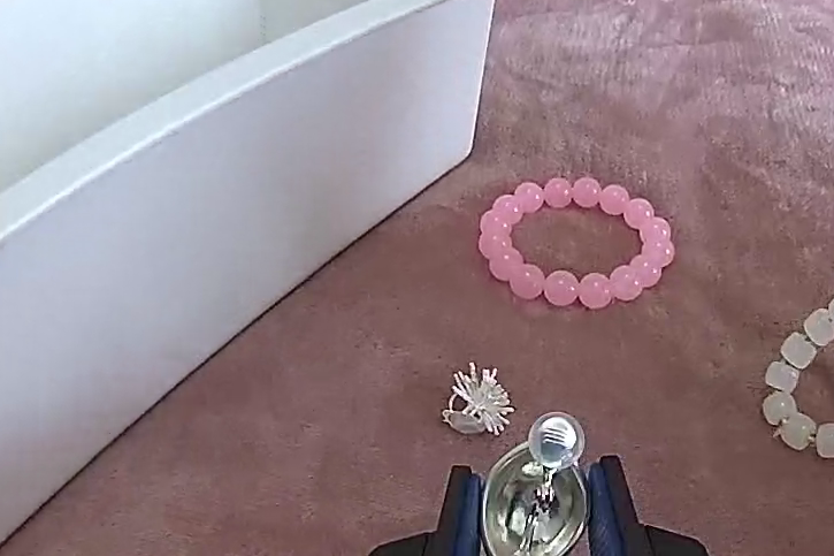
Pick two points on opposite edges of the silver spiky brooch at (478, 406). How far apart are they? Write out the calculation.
Real size ≈ 2.1 cm
Edges: (470, 434), (490, 368)
Size in the image = √((490 − 470)² + (434 − 368)²) = 69 px
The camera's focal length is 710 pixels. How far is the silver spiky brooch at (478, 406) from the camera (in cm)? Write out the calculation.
Depth = focal length × real size / size in the image = 710 × 2.1 / 69 = 21.6 cm
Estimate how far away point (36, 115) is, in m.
0.256
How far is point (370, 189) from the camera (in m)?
0.251
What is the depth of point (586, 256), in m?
0.260
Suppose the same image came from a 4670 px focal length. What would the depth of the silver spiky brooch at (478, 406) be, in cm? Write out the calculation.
Depth = focal length × real size / size in the image = 4670 × 2.1 / 69 = 142.1 cm
